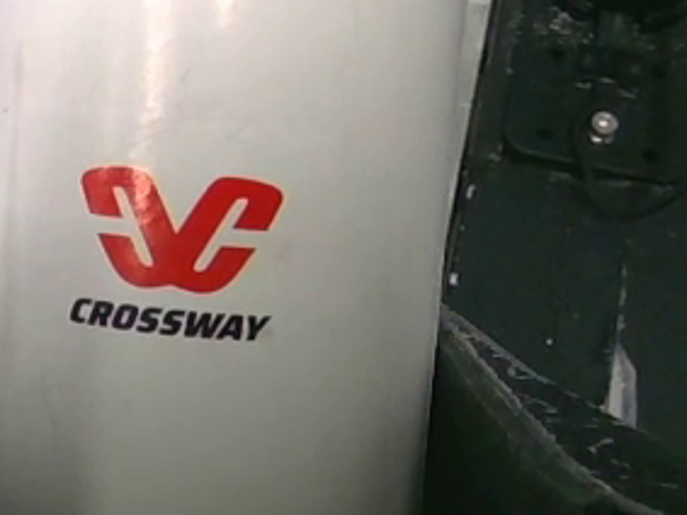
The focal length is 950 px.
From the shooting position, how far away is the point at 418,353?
113mm

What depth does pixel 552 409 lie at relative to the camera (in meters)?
0.10

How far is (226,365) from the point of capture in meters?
0.10

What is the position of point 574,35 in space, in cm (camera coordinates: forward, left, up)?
(39.9, -9.4, 9.2)

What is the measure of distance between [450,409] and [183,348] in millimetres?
38

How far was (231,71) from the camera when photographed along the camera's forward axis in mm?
93

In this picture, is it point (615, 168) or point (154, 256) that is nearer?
point (154, 256)

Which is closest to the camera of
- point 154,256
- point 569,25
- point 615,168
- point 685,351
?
point 154,256

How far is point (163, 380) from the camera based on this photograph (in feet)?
0.31

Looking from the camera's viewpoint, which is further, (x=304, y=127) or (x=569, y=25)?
(x=569, y=25)

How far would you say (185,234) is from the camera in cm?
9.4

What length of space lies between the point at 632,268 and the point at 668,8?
4.37 inches

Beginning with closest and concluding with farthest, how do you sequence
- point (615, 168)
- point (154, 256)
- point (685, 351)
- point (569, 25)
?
point (154, 256) < point (685, 351) < point (615, 168) < point (569, 25)

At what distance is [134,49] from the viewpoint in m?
0.09

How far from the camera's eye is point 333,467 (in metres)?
0.10

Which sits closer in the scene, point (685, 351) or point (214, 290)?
point (214, 290)

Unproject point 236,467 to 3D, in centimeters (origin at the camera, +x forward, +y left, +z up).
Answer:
(9.7, 1.1, -2.1)

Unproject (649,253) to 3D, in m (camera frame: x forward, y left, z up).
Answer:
(0.366, -0.112, 0.002)

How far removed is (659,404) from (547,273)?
0.06 m

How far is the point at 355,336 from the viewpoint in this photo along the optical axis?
103 mm

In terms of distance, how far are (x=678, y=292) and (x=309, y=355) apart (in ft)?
0.95

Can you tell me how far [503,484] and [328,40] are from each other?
0.05 metres

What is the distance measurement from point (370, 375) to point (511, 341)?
0.25m
